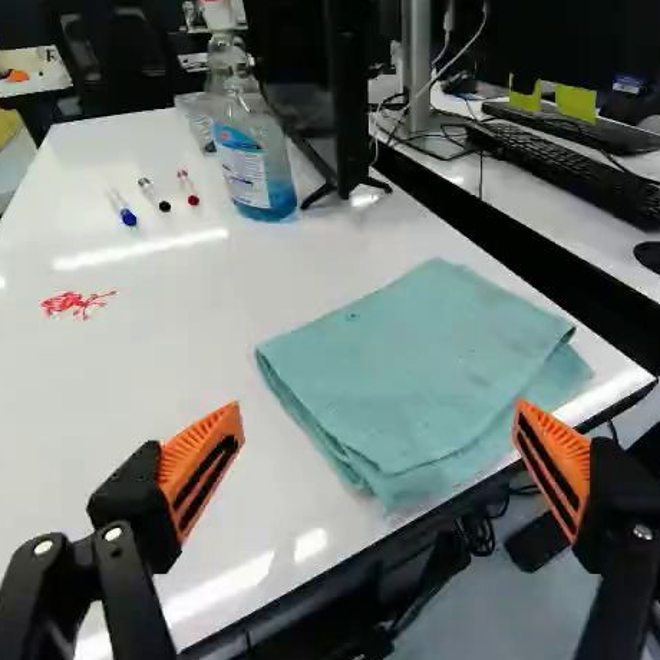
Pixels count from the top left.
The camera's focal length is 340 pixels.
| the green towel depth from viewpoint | 27.6 cm |
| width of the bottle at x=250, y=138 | 9.5 cm |
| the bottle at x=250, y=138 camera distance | 42.6 cm |
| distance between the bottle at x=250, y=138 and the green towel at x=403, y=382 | 36.7 cm |
